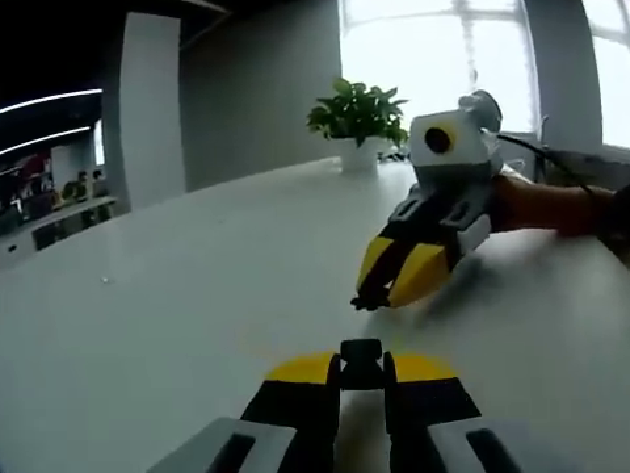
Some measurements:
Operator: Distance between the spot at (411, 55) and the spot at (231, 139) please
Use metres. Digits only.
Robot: 1.957
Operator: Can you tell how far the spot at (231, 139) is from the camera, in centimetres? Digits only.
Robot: 274.4
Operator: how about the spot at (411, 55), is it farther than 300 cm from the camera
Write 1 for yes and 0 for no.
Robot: 0
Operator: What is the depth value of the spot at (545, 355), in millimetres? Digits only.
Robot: 116
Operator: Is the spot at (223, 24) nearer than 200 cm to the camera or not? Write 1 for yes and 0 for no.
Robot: 0
